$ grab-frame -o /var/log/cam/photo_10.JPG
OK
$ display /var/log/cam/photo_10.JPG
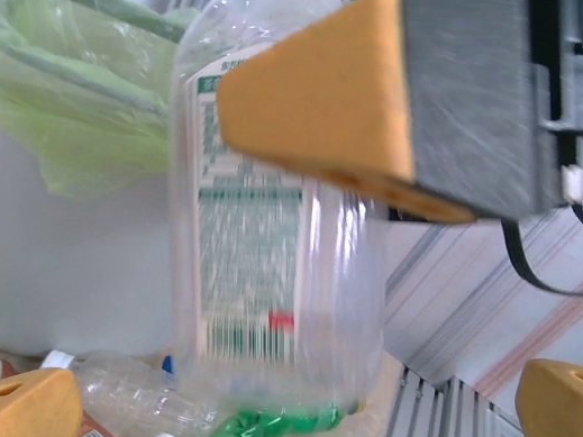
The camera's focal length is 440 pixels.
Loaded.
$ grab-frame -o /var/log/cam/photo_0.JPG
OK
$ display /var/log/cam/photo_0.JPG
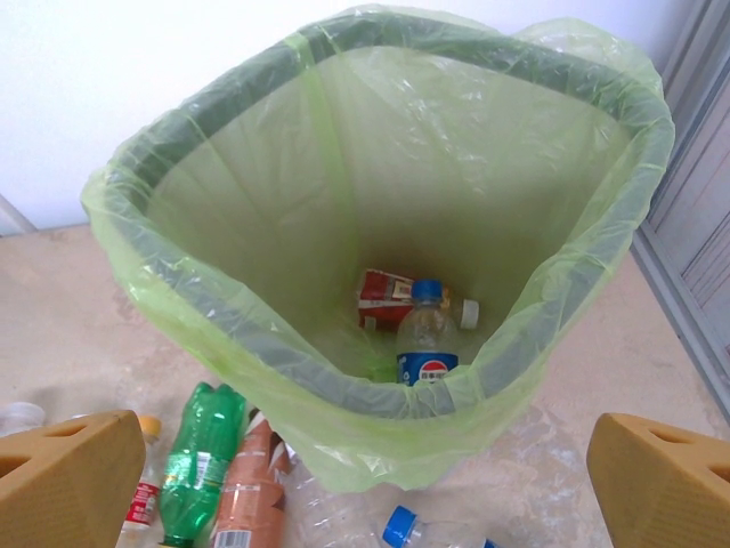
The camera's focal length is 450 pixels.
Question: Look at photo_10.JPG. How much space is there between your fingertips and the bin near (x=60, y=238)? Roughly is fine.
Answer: ~29 cm

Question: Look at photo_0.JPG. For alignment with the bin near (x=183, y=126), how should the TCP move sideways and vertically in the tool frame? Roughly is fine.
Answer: Left 11 cm / up 3 cm

